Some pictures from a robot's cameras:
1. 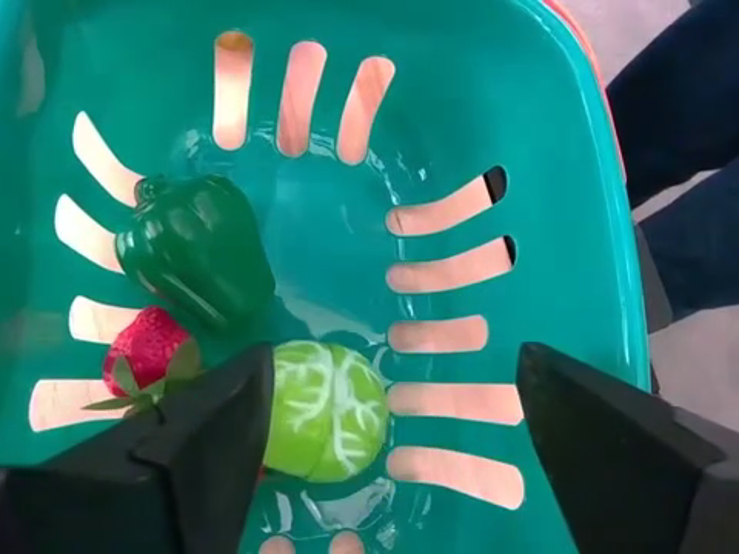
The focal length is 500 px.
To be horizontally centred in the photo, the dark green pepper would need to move right.
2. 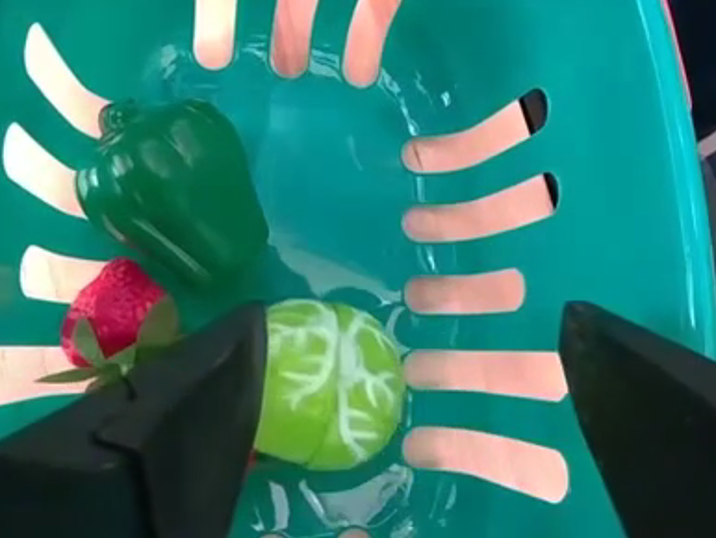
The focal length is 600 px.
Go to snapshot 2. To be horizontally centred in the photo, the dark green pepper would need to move right.
